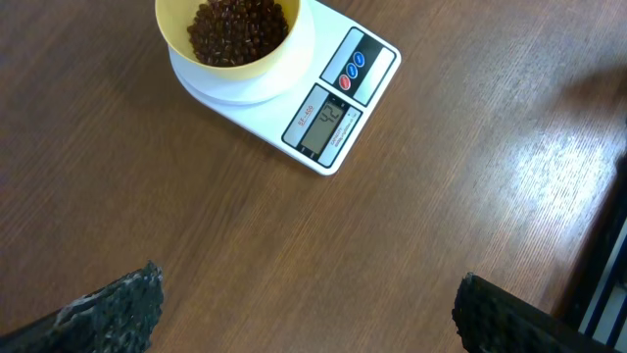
Input: For a student exercise: find the displacement, in the gripper frame, from the fingertips to the round white platform. Reply in plain English.
Output: Travel 5.9 centimetres left, 1.3 centimetres up and 23.3 centimetres forward.
Input: The bowl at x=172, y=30 — left of the gripper or not?
Output: yes
Input: In the direction the gripper is pointing, how far off is the bowl? Reply in plain English.
Output: 22.7 centimetres more.
Input: What is the forward (approach-axis) distance from the jaw tips to the scale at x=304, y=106? Reply in plain English.
Output: It's 23.9 centimetres.
Input: Tell me the sideways distance I'd have to cover to line up with the scale. Reply in plain English.
Output: 0.9 centimetres left or so.
